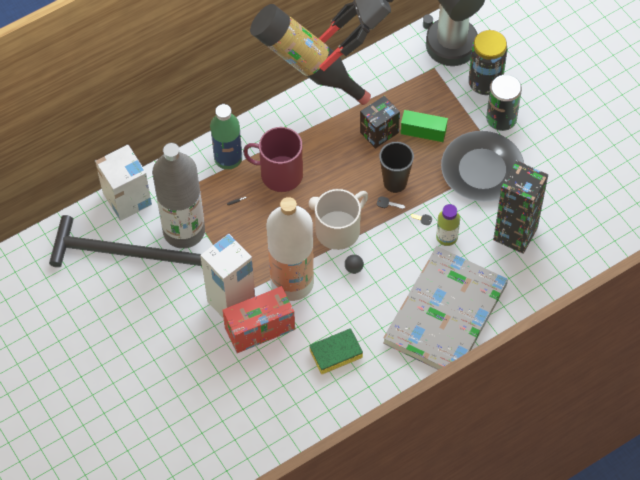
the jar located at x=487, y=60 camera depth (m):
3.65
3D dist the jar located at x=487, y=60 to the box located at x=259, y=319 (m):
0.75
the ball located at x=354, y=264 camera distance (m):
3.52
the bottle located at x=303, y=51 depth from viewpoint (m):
3.53
the box located at x=259, y=319 depth (m):
3.41
the point at x=79, y=246 depth value (m):
3.57
